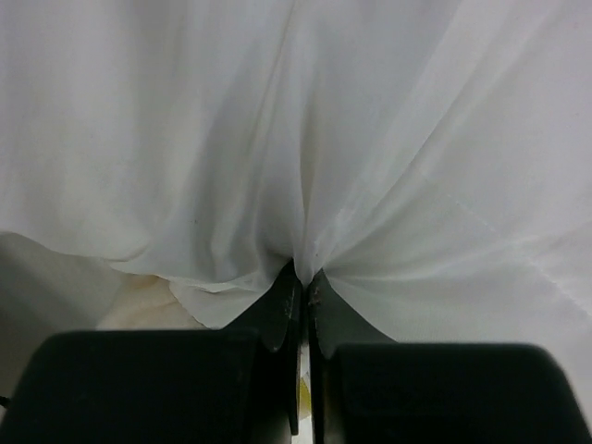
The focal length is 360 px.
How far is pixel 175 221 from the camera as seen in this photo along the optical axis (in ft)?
0.539

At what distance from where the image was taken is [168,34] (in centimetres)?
14.5

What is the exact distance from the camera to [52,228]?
16.7 cm

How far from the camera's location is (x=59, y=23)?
14.1 centimetres

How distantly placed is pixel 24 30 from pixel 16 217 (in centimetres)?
7.9

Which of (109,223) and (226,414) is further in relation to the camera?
(109,223)

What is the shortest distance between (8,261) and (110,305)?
0.052 metres

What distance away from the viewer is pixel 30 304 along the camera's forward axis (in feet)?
0.611

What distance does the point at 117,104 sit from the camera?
15.3 centimetres

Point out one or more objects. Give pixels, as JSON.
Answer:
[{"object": "pillowcase", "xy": [305, 166]}]

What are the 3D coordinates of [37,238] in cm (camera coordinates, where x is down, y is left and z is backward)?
(0.7, 12.3, -16.7)

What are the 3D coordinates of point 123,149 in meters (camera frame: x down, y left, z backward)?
(-0.032, 0.078, -0.159)

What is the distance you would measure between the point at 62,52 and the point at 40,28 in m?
0.010

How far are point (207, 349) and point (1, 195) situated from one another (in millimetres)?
177

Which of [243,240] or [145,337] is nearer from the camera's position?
[145,337]

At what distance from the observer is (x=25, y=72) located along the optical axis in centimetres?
14.5

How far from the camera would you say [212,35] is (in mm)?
141
